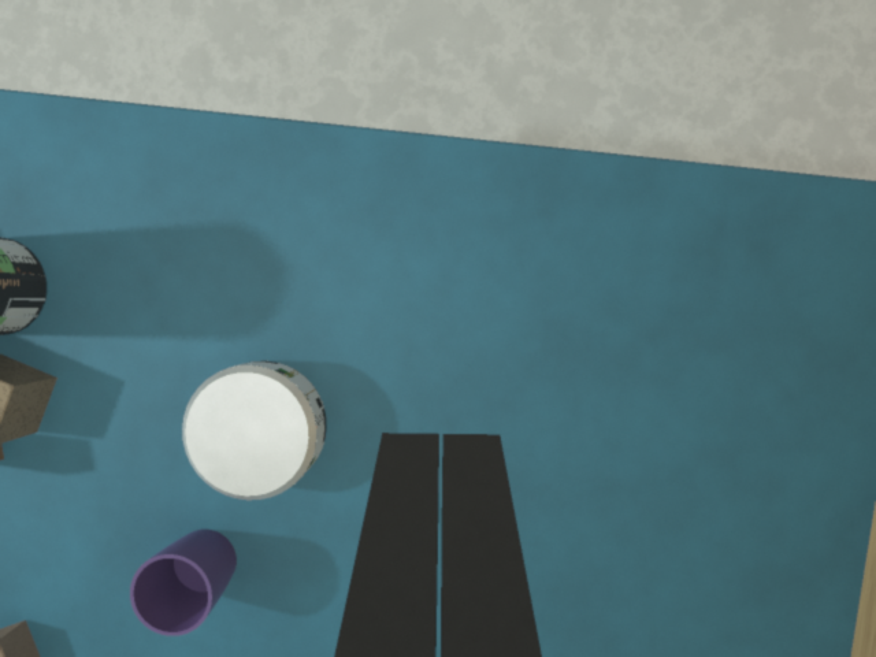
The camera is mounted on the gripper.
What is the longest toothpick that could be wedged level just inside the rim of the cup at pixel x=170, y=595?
46 mm
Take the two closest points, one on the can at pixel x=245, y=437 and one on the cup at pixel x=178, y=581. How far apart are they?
38 mm
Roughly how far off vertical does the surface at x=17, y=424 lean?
0°
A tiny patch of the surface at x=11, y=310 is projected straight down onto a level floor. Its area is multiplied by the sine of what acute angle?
0°
